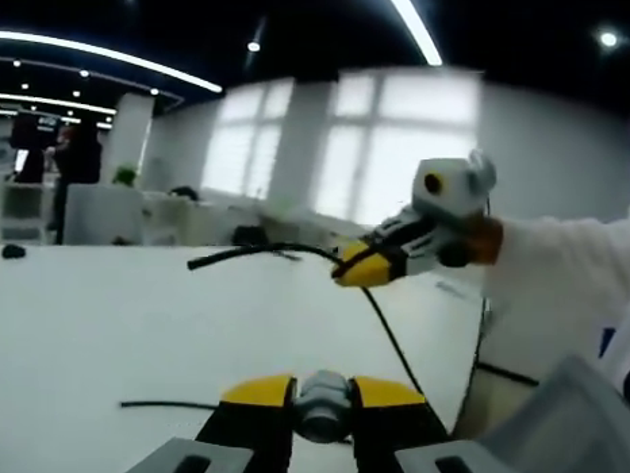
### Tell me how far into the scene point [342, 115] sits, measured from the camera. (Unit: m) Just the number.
2.89

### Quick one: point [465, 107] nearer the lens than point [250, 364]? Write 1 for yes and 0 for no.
0

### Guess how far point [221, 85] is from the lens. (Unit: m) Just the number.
3.85

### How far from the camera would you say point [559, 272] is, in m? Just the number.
0.24

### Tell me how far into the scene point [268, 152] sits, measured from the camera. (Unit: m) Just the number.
3.47

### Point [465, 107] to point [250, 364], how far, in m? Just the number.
2.65

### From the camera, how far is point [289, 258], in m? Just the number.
1.46

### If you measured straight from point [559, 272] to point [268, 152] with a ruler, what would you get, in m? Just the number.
3.52

